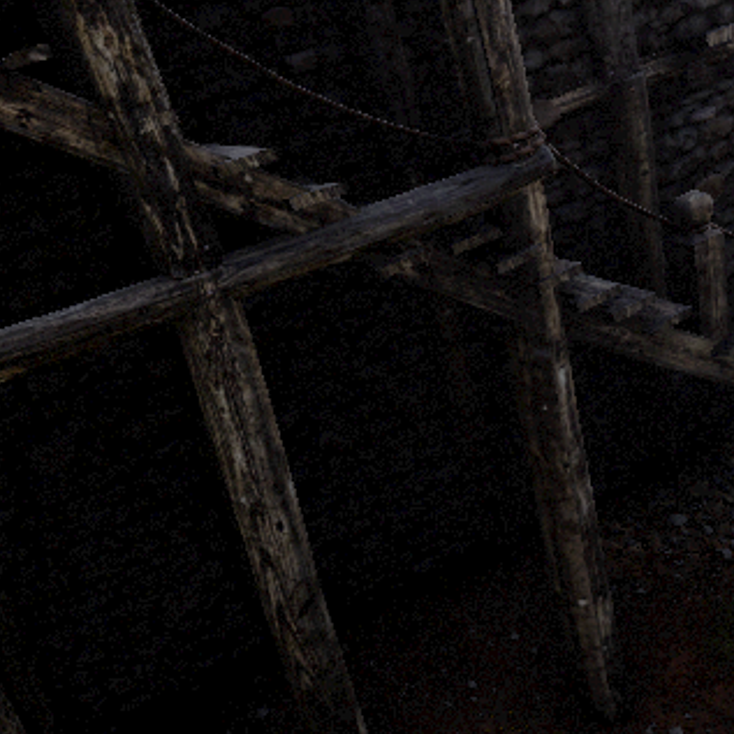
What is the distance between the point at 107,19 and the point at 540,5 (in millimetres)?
4837

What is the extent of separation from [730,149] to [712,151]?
25 centimetres

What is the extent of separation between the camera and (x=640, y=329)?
5.96 metres

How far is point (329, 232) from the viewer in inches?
185

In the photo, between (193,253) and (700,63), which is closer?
(193,253)

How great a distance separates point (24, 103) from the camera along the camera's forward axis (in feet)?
12.7

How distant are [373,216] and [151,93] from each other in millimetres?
1551

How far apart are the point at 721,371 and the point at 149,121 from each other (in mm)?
4906

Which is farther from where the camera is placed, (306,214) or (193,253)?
(306,214)

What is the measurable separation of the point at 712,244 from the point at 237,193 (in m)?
3.77

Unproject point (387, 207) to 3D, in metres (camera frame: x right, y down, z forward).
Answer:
(0.10, -1.03, 4.83)

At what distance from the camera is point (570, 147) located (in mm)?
7798

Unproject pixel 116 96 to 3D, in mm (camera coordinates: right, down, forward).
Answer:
(-1401, -1497, 3980)

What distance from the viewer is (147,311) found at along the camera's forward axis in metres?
4.33

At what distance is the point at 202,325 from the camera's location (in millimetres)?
4497

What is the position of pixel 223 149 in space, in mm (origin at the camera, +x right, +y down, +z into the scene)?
(-1040, -1534, 5151)

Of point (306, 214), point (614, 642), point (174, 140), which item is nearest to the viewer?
point (174, 140)

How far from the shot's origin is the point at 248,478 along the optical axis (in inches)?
192

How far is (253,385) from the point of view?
15.6ft

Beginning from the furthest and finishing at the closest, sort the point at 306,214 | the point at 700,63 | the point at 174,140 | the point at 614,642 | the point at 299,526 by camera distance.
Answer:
the point at 700,63
the point at 614,642
the point at 299,526
the point at 306,214
the point at 174,140

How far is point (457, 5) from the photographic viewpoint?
4726 mm

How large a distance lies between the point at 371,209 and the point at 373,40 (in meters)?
2.62
